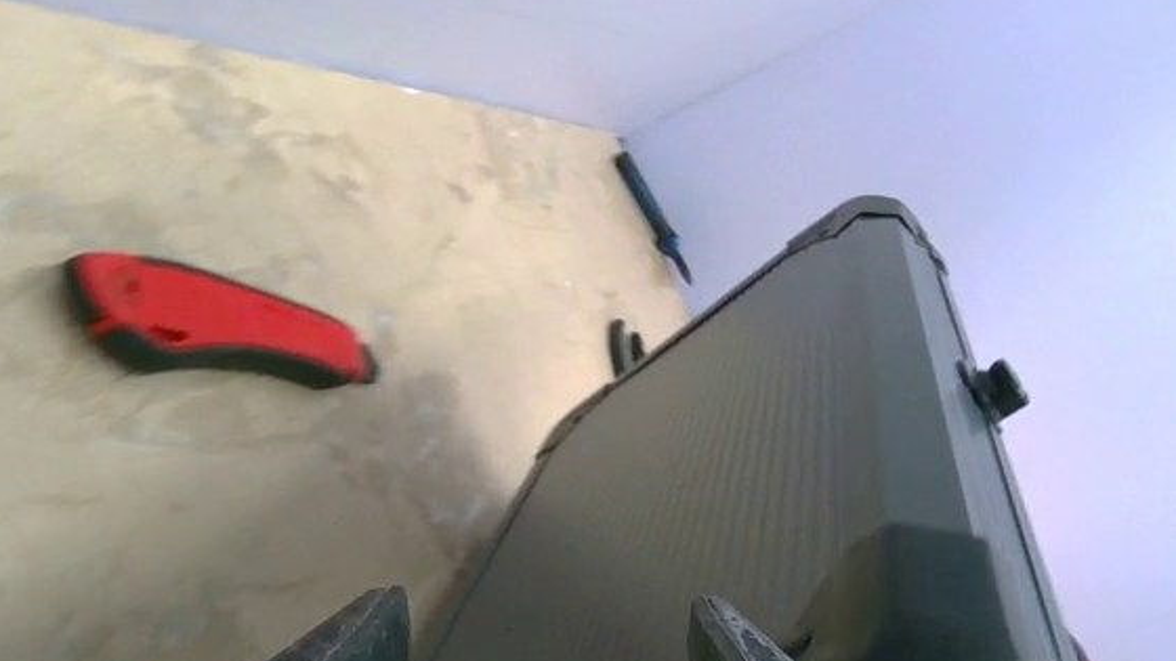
Q1. I'm curious how wide the red utility knife is. Answer in m.
A1. approx. 0.034 metres

Q2. depth of the red utility knife
Answer in m.
A2. approx. 0.332 metres

